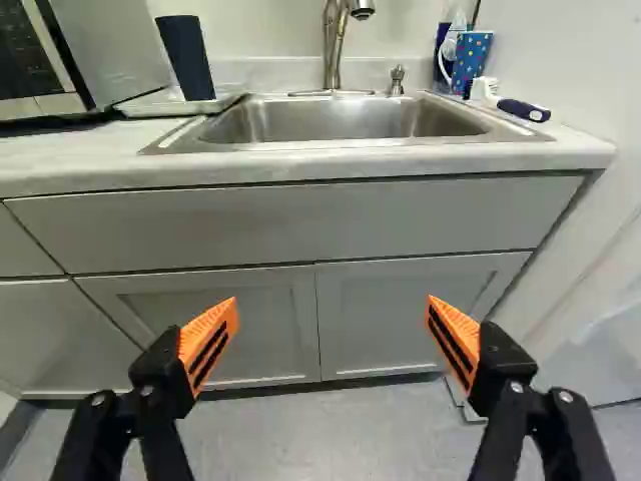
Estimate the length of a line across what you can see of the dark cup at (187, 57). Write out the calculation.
Actual size ≈ 7.5 cm
Edges: (171, 61), (205, 53)
Size in the image = √((205 − 171)² + (61 − 53)²) = 35 px
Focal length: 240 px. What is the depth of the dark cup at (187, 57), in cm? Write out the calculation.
Depth = focal length × actual size ÷ size in the image = 240 × 7.5 ÷ 35 = 51.4 cm
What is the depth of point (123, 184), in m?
0.33
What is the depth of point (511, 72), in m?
0.56
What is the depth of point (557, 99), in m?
0.44
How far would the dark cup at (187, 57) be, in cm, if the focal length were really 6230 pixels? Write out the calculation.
Depth = focal length × actual size ÷ size in the image = 6230 × 7.5 ÷ 35 = 1335.0 cm
